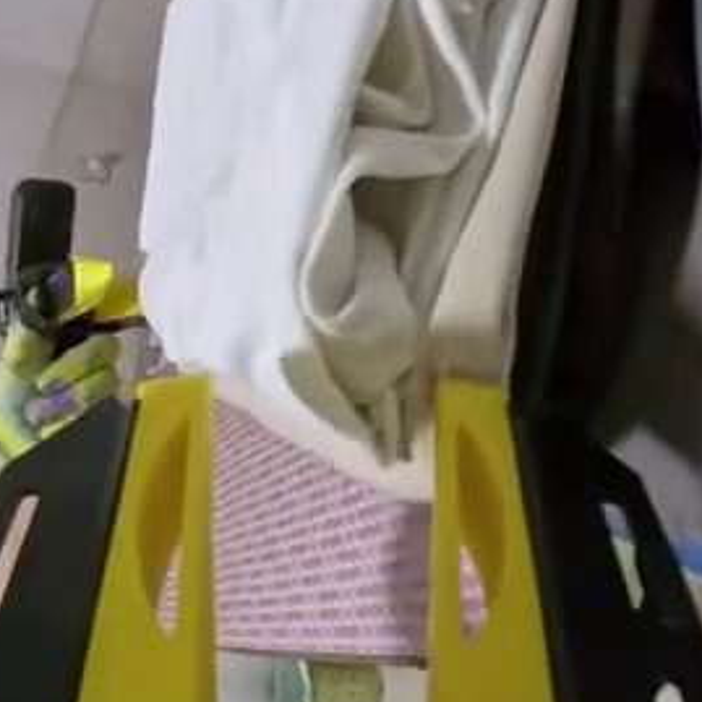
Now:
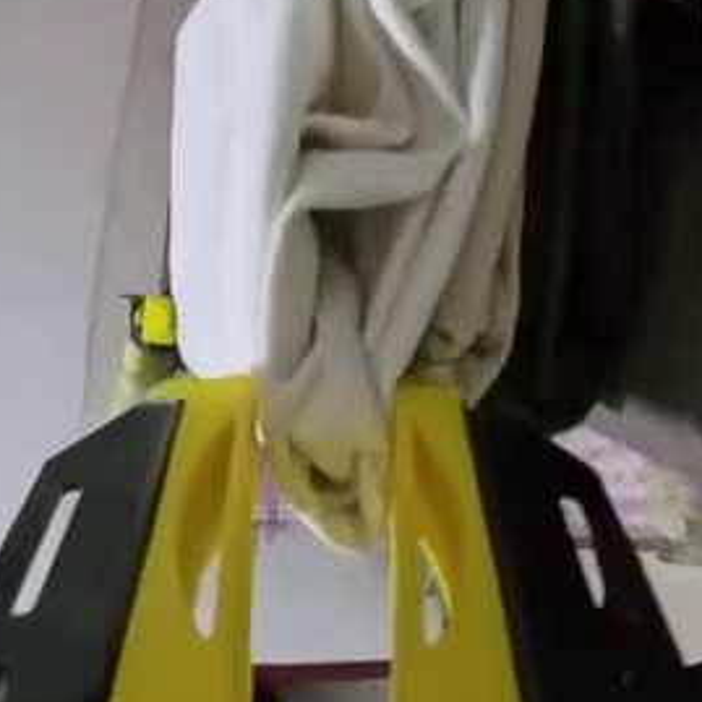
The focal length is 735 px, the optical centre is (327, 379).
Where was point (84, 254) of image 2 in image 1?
out of view
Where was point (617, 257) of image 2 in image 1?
[605, 318]
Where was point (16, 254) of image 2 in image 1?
out of view
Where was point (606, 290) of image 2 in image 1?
[593, 351]
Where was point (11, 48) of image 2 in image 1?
out of view
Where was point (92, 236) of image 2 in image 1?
out of view
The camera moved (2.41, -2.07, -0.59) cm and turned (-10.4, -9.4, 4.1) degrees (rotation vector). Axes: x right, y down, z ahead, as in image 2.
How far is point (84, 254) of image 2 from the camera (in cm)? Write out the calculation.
Match in image 1: out of view, so can't triangulate
Depth by eye ≈ 197.4 cm
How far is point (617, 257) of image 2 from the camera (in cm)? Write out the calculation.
Match in image 1: (605, 318)
Lens distortion: too large to triangulate
Depth by eye ≈ 14.7 cm
